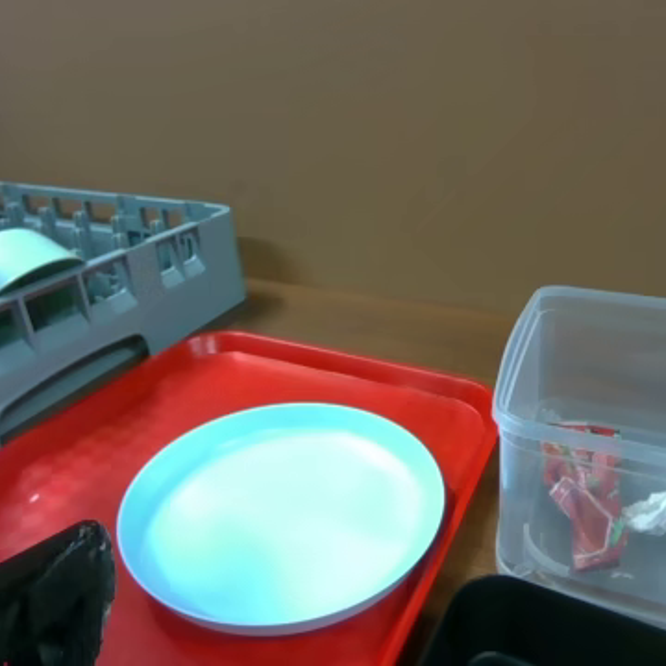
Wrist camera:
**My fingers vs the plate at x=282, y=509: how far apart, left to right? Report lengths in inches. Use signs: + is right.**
-2.9

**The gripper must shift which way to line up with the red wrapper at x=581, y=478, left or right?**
right

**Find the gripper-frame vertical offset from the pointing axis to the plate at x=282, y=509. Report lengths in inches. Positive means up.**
-6.9

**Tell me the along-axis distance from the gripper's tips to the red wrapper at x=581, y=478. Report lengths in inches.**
6.0

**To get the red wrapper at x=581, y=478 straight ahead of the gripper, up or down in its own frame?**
down

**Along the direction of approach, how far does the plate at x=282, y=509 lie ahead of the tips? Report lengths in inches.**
8.3

